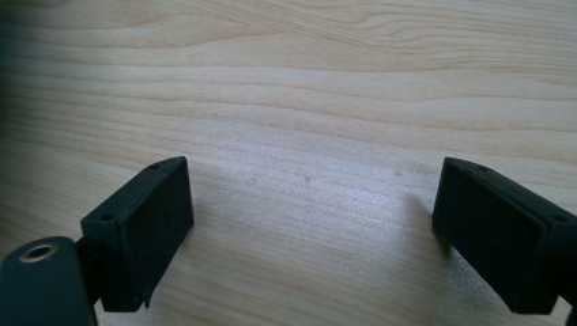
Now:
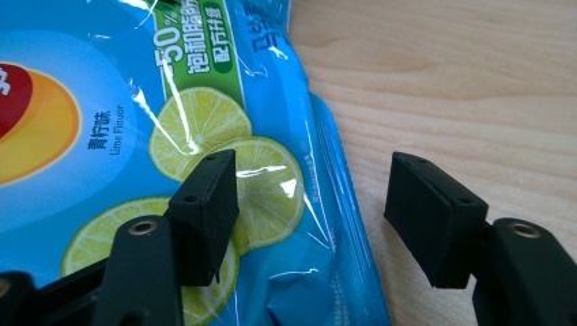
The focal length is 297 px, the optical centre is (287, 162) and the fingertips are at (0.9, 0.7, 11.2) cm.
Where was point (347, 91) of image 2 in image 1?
[73, 51]
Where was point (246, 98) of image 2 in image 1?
out of view
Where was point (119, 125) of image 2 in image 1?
out of view
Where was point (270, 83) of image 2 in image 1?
out of view
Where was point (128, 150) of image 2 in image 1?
out of view
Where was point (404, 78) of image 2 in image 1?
[134, 31]
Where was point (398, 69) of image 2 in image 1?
[130, 24]
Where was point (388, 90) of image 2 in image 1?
[115, 45]
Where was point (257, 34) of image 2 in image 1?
out of view
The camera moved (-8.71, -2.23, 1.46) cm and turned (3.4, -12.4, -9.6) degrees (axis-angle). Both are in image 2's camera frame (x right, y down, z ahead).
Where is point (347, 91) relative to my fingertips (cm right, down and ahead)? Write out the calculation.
In image 1: (73, 51)
Lens distortion: small
Corrected for the turn = (73, 51) rotated by (-3.4, 12.4, 9.6) degrees = (178, 57)
Disparity in x = 178 - 347 = -169 px
Pixels from centre = 178 - 287 = -109 px
Depth = (focal length * move right - pixels from centre * move ahead) / disparity = (297 * (-8.71) - (-109) * 1.46) / (-169) = (-2586.87 - (-159.14)) / (-169) = -2427.73 / (-169) = 14.4 cm
Right of the camera = (x - centre x) * depth / focal length = (347 - 287) * 14.4 / 297 = 2.9 cm
Down from the camera = (y - centre y) * depth / focal length = (91 - 162) * 14.4 / 297 = -3.4 cm
From the fingertips = (right, down, depth) - fingertips = (2.9, -3.4, 14.4) - (0.9, 0.7, 11.2) = (2.0, -4.1, 3.2) cm
Between the fingers? no
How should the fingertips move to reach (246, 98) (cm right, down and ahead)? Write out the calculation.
In image 1: out of view, so can't triangulate
Estimated depth ≈ 11.0 cm
Right of the camera = (x - centre x) * depth / focal length = (246 - 287) * 11.0 / 297 = -1.5 cm
Down from the camera = (y - centre y) * depth / focal length = (98 - 162) * 11.0 / 297 = -2.4 cm
From the fingertips = (right, down, depth) - fingertips = (-1.5, -2.4, 11.0) - (0.9, 0.7, 11.2) = (-2.4, -3.1, -0.2) cm
Between the fingers? no
